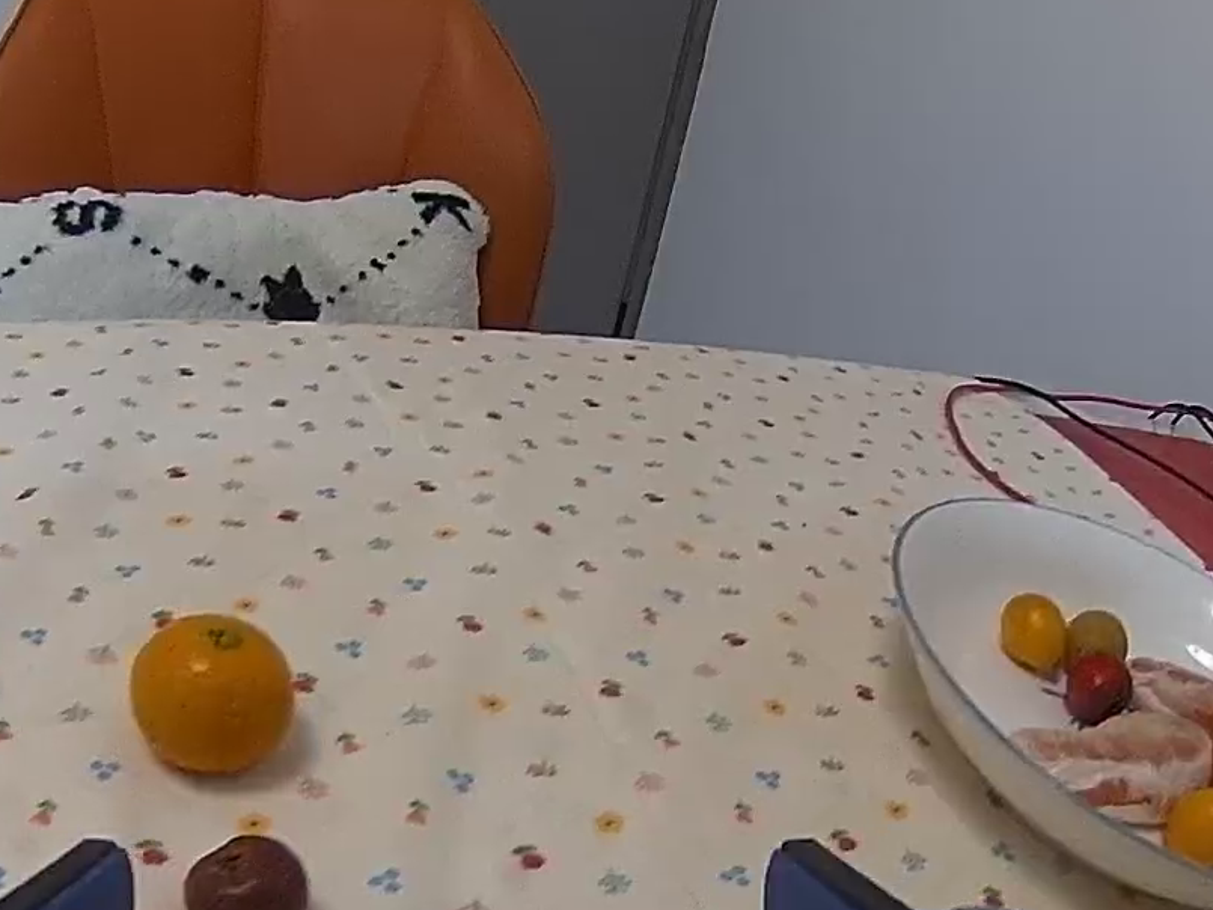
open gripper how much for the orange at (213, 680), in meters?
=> 0.039
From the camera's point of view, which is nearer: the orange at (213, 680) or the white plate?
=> orange
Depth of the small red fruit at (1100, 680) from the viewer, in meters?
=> 0.331
